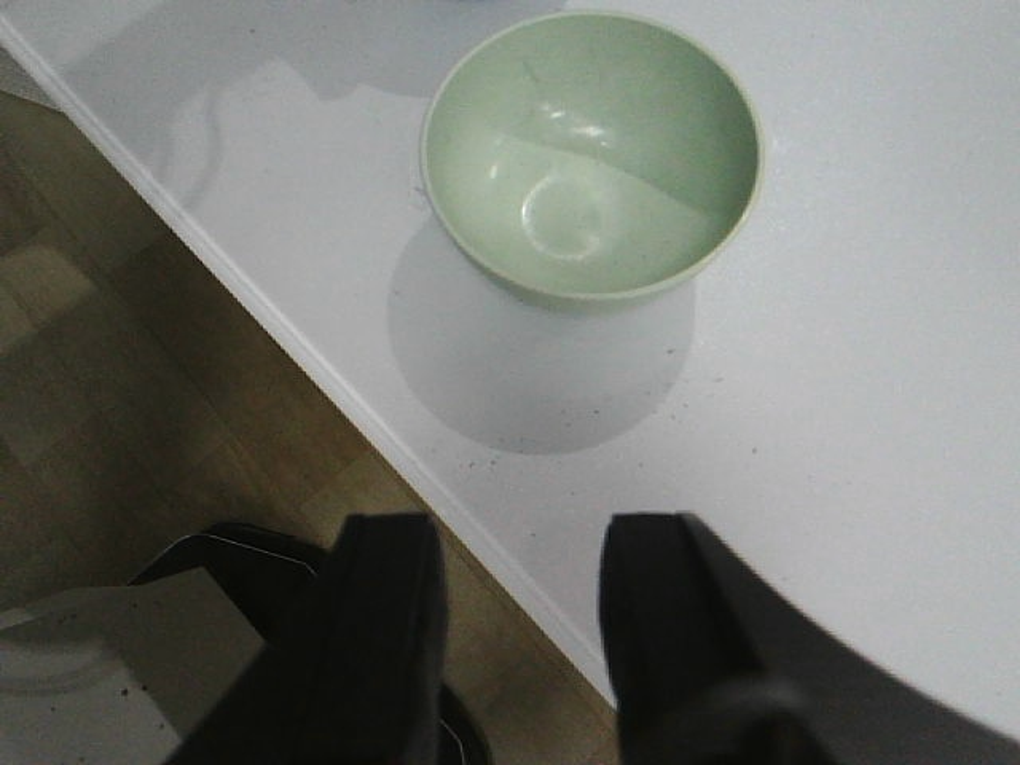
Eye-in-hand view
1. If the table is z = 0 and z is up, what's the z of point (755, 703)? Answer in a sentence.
Point (755, 703) is 23.5cm above the table.
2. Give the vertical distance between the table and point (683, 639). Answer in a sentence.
Measured up from the table, point (683, 639) is at 22.7cm.
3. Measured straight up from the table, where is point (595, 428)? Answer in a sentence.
Relative to the table, the height of point (595, 428) is 0.0cm.
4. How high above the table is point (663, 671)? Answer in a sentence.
Relative to the table, the height of point (663, 671) is 23.1cm.
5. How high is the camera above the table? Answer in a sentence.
The lens's height over the table is 31.4cm.
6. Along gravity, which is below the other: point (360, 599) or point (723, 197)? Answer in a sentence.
The one that's lower is point (723, 197).
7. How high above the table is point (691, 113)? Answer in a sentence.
Point (691, 113) is 3.9cm above the table.
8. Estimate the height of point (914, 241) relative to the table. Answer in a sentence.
Measured up from the table, point (914, 241) is at 0.0cm.
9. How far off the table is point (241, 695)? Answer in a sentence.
Measured up from the table, point (241, 695) is at 23.6cm.
